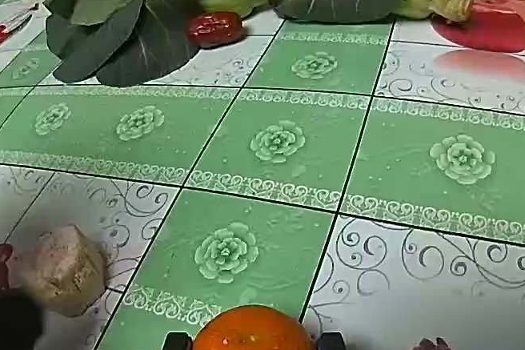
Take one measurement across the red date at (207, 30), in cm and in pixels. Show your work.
True size ≈ 2.8 cm
Opposite edges: (187, 35), (241, 22)
Size in pixels = √((241 - 187)² + (35 - 22)²) = 56 px
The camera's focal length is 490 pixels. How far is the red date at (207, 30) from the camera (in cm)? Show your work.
Depth = focal length · true size / size in pixels = 490 · 2.8 / 56 = 24.5 cm
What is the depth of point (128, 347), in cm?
14.6
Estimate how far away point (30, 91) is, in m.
0.267
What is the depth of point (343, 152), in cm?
17.5
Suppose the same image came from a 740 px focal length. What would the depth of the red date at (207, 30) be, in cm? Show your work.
Depth = focal length · true size / size in pixels = 740 · 2.8 / 56 = 37.0 cm
